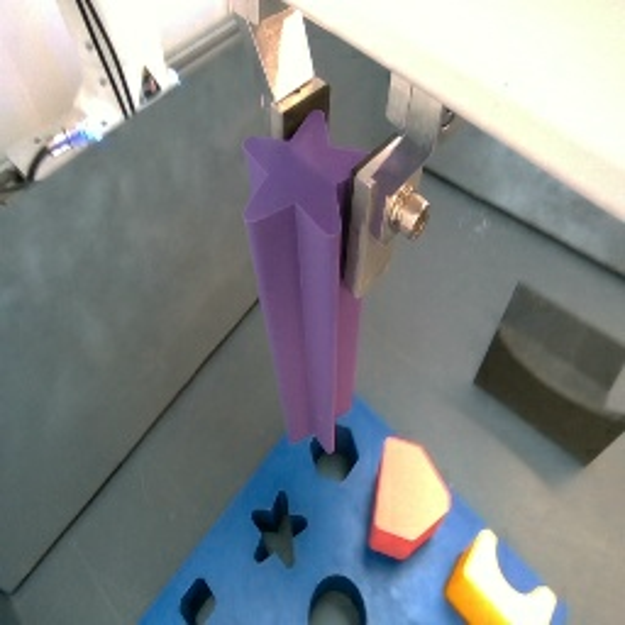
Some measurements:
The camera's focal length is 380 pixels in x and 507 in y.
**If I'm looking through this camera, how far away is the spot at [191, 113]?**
17.3 inches

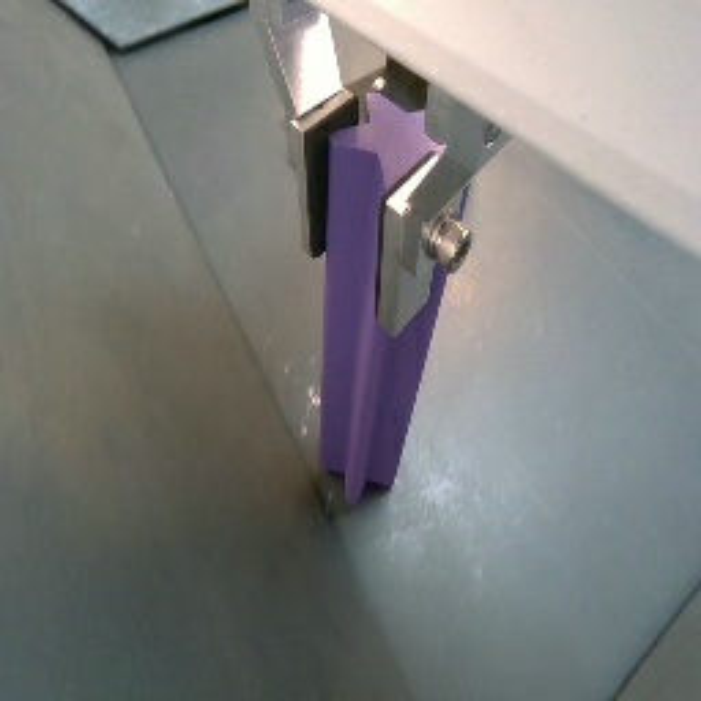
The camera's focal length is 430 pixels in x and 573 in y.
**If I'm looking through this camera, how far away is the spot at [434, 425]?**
10.1 inches

